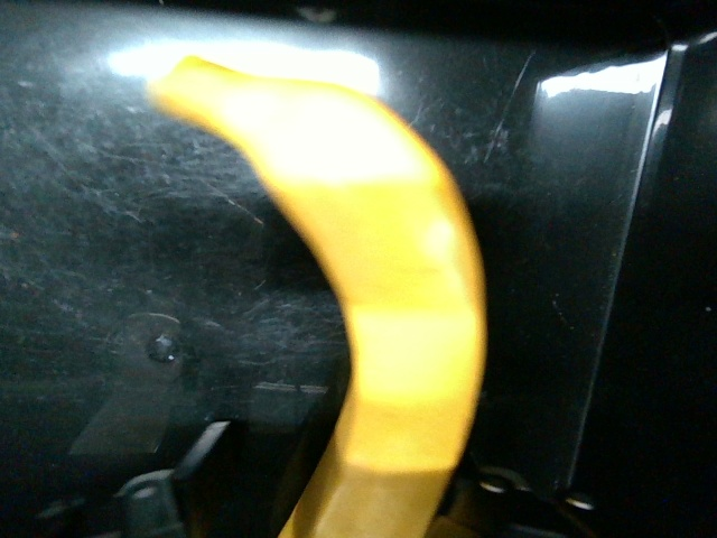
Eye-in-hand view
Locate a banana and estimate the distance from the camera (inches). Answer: [387, 303], 4 inches
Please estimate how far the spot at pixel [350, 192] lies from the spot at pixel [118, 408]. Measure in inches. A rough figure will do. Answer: roughly 5 inches
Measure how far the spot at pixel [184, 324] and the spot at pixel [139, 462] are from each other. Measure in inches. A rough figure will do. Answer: ~2 inches
